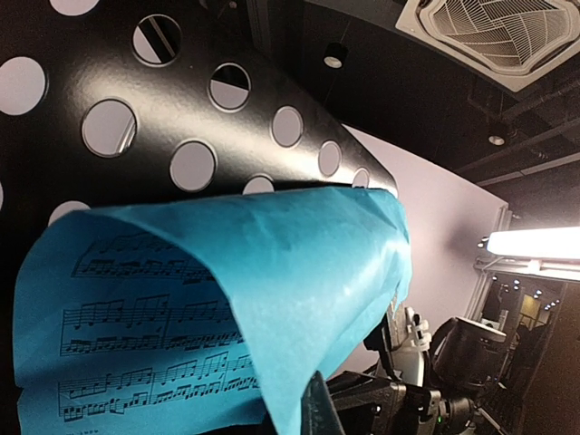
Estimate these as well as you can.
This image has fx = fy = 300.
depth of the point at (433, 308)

I'd estimate 0.726 m.

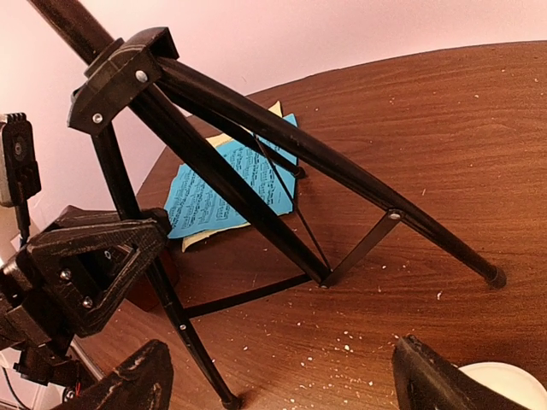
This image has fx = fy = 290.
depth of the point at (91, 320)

I'd estimate 0.133 m.

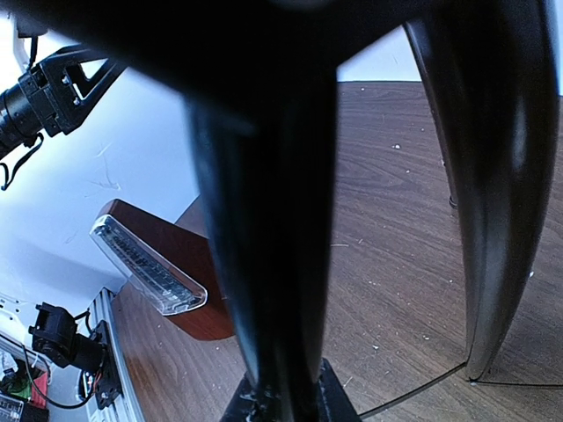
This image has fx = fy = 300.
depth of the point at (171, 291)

I'd estimate 0.304 m.

